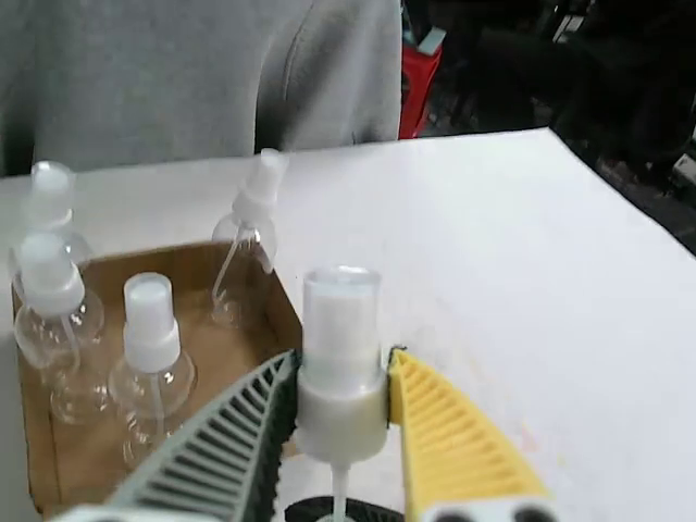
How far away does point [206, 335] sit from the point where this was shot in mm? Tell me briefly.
Measured from the camera, point [206, 335] is 361 mm away.

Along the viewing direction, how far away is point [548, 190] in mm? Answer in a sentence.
The distance between the camera and point [548, 190] comes out to 623 mm.

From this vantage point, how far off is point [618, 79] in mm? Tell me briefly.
The range from the camera to point [618, 79] is 1600 mm.

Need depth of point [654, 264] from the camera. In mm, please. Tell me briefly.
Looking through the camera, point [654, 264] is about 562 mm away.

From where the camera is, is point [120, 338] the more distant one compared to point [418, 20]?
no

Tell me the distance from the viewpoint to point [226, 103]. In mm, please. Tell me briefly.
In camera coordinates, point [226, 103] has a depth of 451 mm.

